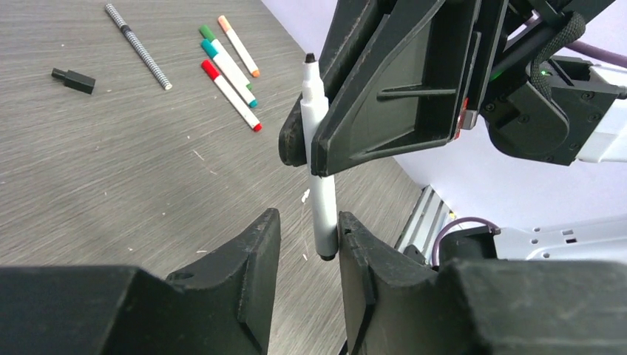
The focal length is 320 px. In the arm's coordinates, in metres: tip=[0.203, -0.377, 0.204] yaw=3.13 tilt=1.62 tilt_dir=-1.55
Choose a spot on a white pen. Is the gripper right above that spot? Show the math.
White pen: pixel (314, 103)
Going straight down, the gripper lands at: (308, 217)
Gap right in the image ≈ -0.034 m
Gap up in the image ≈ 0.002 m
Image right, in the arm's axes = (cos(yaw), sin(yaw)) = (cos(3.13), sin(3.13)) = (-1.000, 0.012)
Image up, in the arm's axes = (-sin(yaw), cos(yaw)) = (-0.012, -1.000)
Move = gap right × image right + gap up × image up = -0.034 × (-1.000, 0.012) + 0.002 × (-0.012, -1.000) = (0.034, -0.002) m
Target = tip + move = (0.203, -0.377) + (0.034, -0.002) = (0.237, -0.379) m
Distance to move = √(0.034² + (-0.002)²) = 0.034 m
Lined up (within 0.02 m)? 0.034 ≥ 0.02, so no
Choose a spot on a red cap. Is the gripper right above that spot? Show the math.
Red cap: pixel (212, 72)
Going straight down, the gripper lands at: (308, 217)
Gap right in the image ≈ -0.054 m
Gap up in the image ≈ 0.318 m
Image right, in the arm's axes = (cos(yaw), sin(yaw)) = (cos(3.13), sin(3.13)) = (-1.000, 0.012)
Image up, in the arm's axes = (-sin(yaw), cos(yaw)) = (-0.012, -1.000)
Move = gap right × image right + gap up × image up = -0.054 × (-1.000, 0.012) + 0.318 × (-0.012, -1.000) = (0.050, -0.319) m
Target = tip + move = (0.203, -0.377) + (0.050, -0.319) = (0.253, -0.696) m
Distance to move = √(0.050² + (-0.319)²) = 0.323 m
Lined up (within 0.02 m)? 0.323 ≥ 0.02, so no
